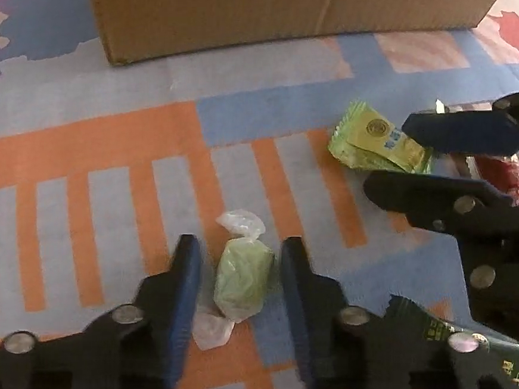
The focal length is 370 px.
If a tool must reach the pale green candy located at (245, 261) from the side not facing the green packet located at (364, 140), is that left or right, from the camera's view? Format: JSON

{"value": "left"}

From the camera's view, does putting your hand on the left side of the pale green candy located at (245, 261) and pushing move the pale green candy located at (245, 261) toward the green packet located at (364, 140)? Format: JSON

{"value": "yes"}

